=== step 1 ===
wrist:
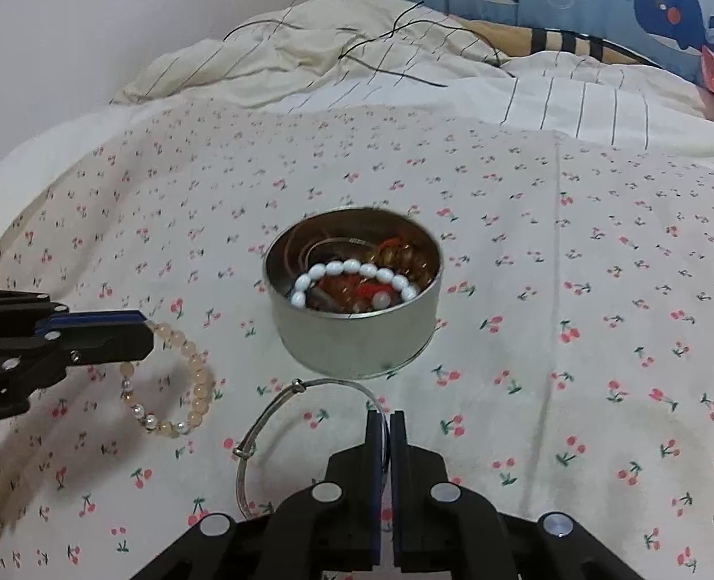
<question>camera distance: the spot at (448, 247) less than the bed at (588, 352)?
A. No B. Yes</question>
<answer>A. No</answer>
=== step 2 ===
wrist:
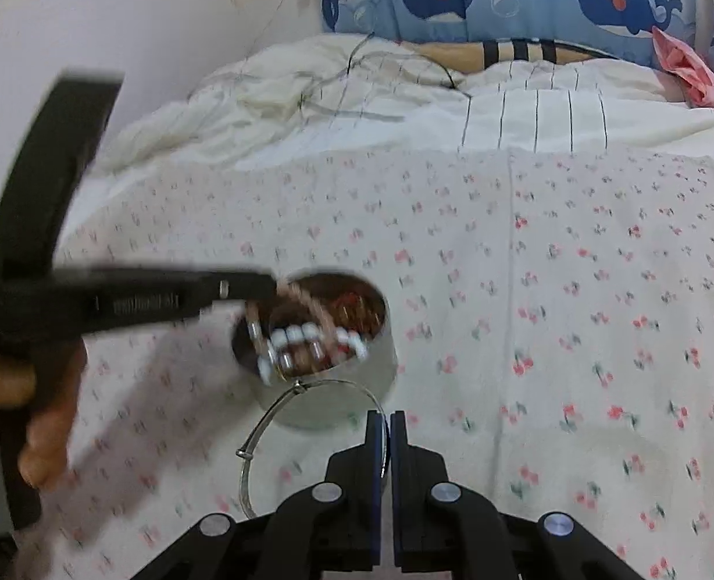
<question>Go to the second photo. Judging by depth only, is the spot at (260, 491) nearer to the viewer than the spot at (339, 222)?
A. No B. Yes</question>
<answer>B. Yes</answer>
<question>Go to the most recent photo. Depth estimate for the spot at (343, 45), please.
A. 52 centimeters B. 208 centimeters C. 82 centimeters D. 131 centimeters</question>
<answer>C. 82 centimeters</answer>
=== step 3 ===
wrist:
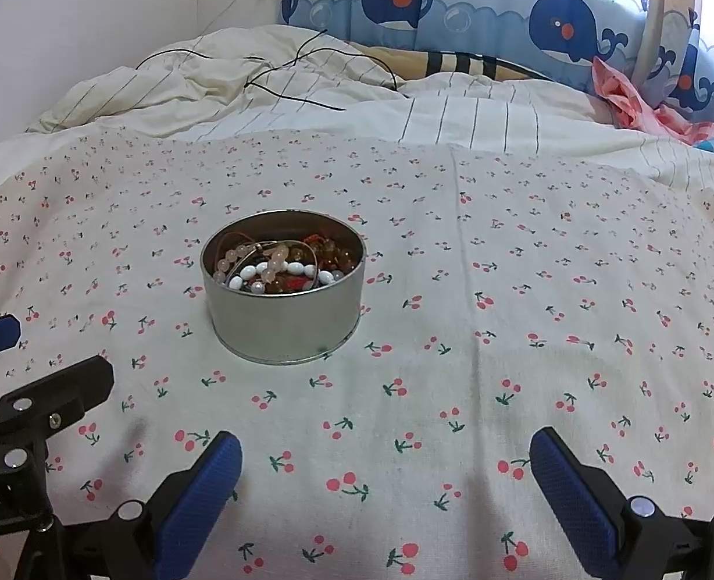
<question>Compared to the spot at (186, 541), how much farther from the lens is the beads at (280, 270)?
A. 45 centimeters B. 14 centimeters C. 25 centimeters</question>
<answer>B. 14 centimeters</answer>
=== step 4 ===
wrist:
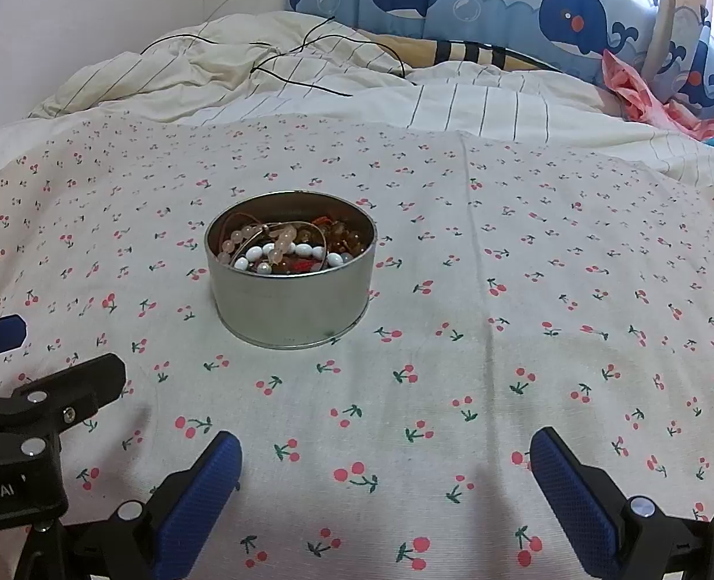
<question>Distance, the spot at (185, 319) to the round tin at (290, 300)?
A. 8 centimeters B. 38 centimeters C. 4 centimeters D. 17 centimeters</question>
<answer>A. 8 centimeters</answer>
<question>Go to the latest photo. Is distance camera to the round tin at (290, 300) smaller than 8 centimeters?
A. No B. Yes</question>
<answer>A. No</answer>
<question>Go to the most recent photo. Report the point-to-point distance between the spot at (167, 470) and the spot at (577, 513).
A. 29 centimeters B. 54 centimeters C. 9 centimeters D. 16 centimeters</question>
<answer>D. 16 centimeters</answer>
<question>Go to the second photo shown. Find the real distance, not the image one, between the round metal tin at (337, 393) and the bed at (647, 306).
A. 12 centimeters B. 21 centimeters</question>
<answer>B. 21 centimeters</answer>
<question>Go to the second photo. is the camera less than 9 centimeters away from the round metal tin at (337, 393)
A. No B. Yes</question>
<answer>A. No</answer>
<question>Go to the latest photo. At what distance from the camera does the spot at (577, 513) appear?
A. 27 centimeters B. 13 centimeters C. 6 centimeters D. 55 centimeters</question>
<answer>C. 6 centimeters</answer>
